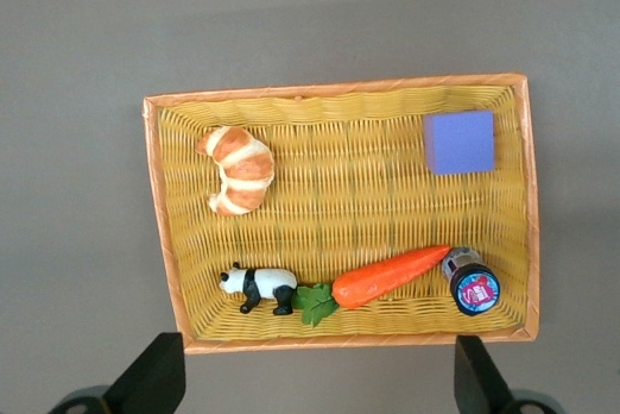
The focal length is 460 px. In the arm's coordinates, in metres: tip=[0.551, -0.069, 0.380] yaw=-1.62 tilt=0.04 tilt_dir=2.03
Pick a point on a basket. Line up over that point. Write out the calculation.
Basket: at (353, 200)
Spot straight below the gripper: (350, 207)
Offset right in the image ~ 0.005 m
Offset up in the image ~ 0.008 m
Image right, in the arm's axes = (cos(yaw), sin(yaw)) = (cos(-1.62), sin(-1.62)) = (-0.049, -0.999)
Image up, in the arm's axes = (-sin(yaw), cos(yaw)) = (0.999, -0.049)
Move = offset right * image right + offset up * image up = 0.005 * (-0.049, -0.999) + 0.008 * (0.999, -0.049) = (0.008, -0.005) m
Goal = tip + move = (0.551, -0.069) + (0.008, -0.005) = (0.559, -0.074) m
Length of the move = sqrt(0.008**2 + (-0.005)**2) = 0.009 m
Already lined up (within 0.02 m)? 0.009 < 0.02, so yes
